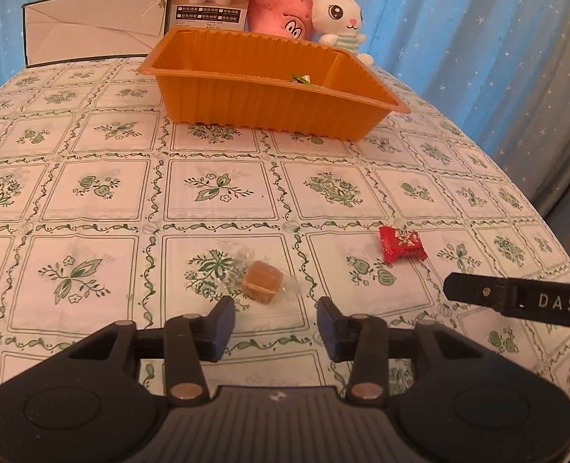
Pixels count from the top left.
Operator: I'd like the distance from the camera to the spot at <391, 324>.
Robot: around 0.189 meters
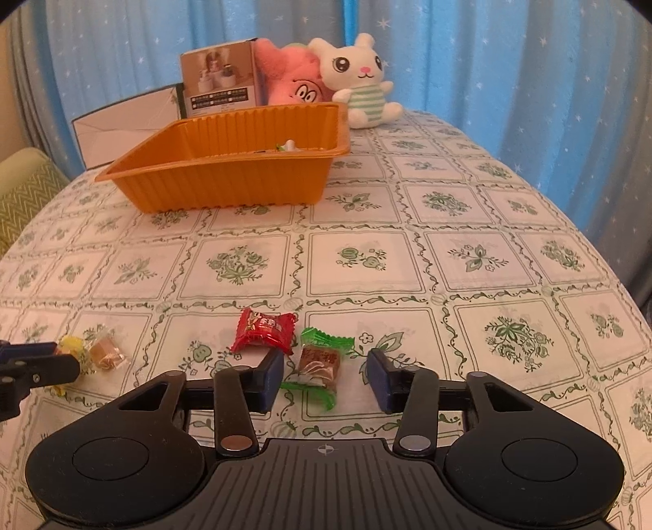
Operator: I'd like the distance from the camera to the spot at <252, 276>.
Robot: around 0.229 meters
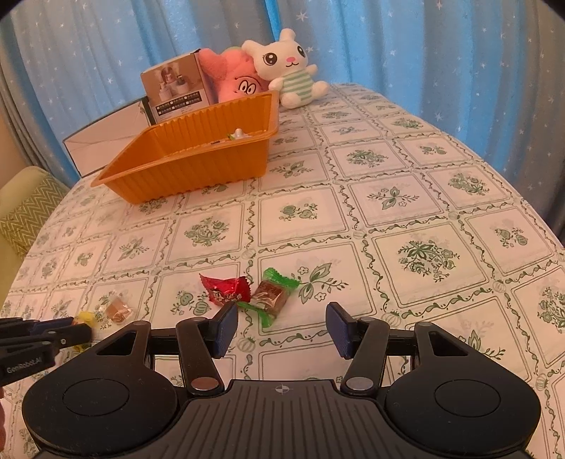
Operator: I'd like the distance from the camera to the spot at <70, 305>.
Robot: around 0.239 meters
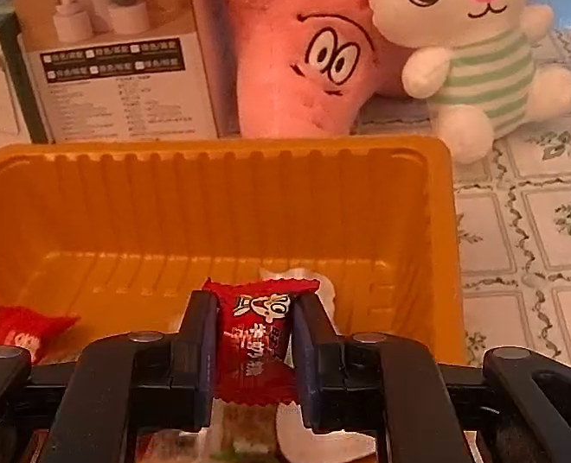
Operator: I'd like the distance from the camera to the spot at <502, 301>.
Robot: around 0.325 meters
